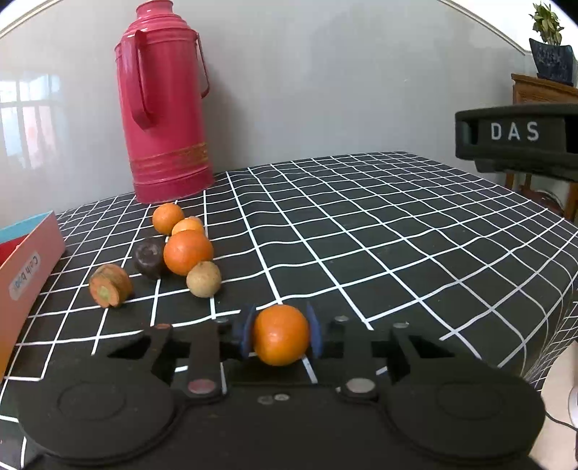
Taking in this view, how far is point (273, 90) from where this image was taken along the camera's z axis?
0.499m

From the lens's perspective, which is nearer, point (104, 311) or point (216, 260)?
point (104, 311)

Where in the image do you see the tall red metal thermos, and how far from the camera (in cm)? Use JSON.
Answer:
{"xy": [164, 105], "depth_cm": 33.1}

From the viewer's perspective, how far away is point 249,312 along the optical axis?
121mm

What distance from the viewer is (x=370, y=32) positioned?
48.1 centimetres

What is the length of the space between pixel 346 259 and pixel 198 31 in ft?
1.728

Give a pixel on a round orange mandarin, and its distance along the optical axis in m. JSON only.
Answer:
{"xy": [281, 334], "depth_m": 0.115}

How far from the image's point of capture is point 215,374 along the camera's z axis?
0.065 m

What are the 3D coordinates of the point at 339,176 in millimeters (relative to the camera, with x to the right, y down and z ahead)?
(94, -117, 441)

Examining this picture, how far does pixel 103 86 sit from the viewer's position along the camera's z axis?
38.4 centimetres

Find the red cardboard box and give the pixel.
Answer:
[27, 268]

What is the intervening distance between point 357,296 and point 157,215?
22.4 centimetres

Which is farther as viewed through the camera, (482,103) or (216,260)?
(482,103)

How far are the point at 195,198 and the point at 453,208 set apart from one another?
371 millimetres

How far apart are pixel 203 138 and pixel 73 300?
1.072 feet

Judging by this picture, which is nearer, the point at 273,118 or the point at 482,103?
the point at 273,118

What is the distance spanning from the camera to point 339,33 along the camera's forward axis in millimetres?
469

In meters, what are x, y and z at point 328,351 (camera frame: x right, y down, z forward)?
(0.017, 0.041, 0.097)

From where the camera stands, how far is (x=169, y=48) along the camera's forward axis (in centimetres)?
29.4

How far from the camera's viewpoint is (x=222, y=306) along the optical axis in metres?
0.182
